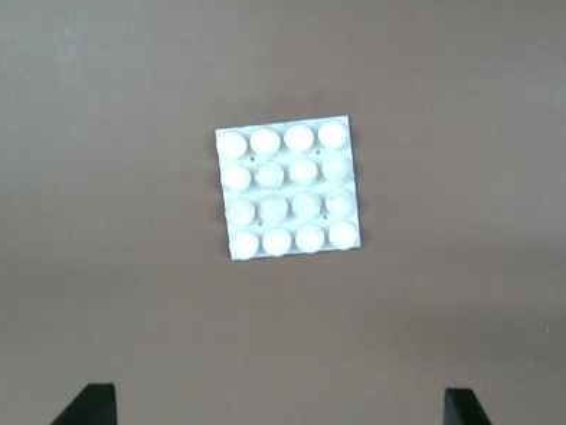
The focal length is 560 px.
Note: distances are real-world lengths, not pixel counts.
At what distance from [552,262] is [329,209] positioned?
0.224 metres

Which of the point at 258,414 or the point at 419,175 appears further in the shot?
the point at 258,414

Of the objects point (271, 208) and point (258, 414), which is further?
point (258, 414)

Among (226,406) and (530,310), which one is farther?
(226,406)

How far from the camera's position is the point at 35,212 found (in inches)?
22.28

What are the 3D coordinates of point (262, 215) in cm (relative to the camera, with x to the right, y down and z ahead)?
(-1.8, 0.2, 53.1)

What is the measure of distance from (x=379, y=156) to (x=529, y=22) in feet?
0.611

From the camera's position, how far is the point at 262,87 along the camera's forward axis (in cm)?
52.8

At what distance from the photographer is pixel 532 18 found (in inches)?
19.51

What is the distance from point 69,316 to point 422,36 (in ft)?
1.451

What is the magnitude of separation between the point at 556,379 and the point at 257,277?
31.7 centimetres

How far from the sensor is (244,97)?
53.1 cm

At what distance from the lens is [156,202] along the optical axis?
1.817ft

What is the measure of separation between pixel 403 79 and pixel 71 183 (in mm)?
337

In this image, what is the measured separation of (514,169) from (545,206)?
0.047 meters

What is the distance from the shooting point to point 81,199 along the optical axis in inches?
22.04

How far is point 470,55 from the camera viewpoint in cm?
50.6

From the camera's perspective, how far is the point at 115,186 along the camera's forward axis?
1.820ft

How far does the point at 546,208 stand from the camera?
0.520m

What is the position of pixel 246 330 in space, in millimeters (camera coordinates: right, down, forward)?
(-35, 118, 565)

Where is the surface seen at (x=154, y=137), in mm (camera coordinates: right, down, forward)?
(-123, -72, 545)
